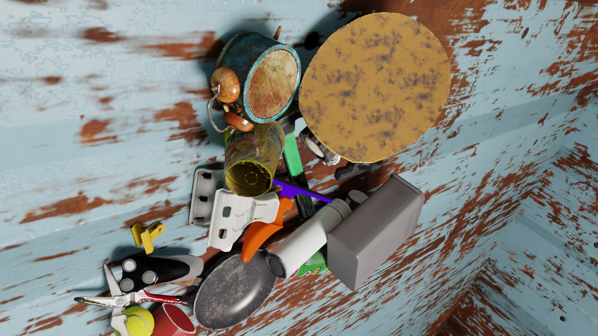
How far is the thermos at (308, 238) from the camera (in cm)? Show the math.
Edges: (271, 271), (347, 203)
Actual size across the view ≈ 22.3 cm
Apparent size = sqrt((347 - 271)^2 + (271 - 203)^2) = 102 px
Focal length ≈ 430 px
Depth = focal length * actual size / apparent size = 430 * 22.3 / 102 = 94.0 cm
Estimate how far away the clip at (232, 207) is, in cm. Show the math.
Edges: (189, 210), (278, 209)
Actual size across the view ≈ 14.5 cm
Apparent size = sqrt((278 - 189)^2 + (210 - 209)^2) = 89 px
Depth = focal length * actual size / apparent size = 430 * 14.5 / 89 = 70.1 cm
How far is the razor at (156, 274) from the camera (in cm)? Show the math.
Edges: (122, 275), (203, 261)
Actual size across the view ≈ 13.7 cm
Apparent size = sqrt((203 - 122)^2 + (275 - 261)^2) = 82 px
Depth = focal length * actual size / apparent size = 430 * 13.7 / 82 = 71.8 cm
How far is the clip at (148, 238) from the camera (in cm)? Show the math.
Edges: (130, 228), (165, 228)
Actual size across the view ≈ 5.5 cm
Apparent size = 165 - 130 = 35 px
Depth = focal length * actual size / apparent size = 430 * 5.5 / 35 = 67.6 cm
